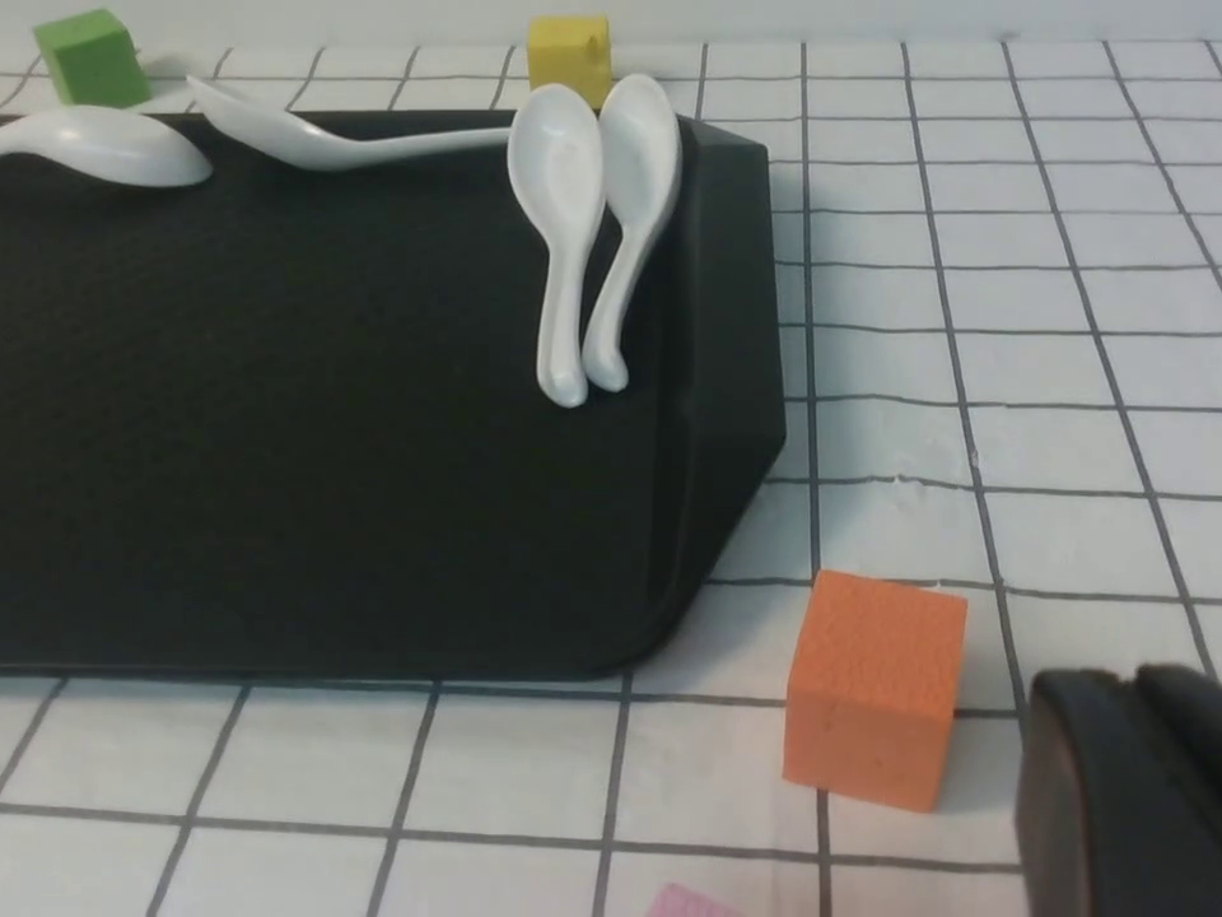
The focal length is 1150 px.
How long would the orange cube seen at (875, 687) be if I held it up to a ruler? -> roughly 49 mm
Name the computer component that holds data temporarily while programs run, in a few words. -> RAM (random-access memory)
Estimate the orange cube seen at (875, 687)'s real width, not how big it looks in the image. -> roughly 33 mm
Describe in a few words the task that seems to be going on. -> Sorting spoons and coloured blocks
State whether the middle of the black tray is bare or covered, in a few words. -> Bare
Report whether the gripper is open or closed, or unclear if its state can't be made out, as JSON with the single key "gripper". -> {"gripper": "unclear"}
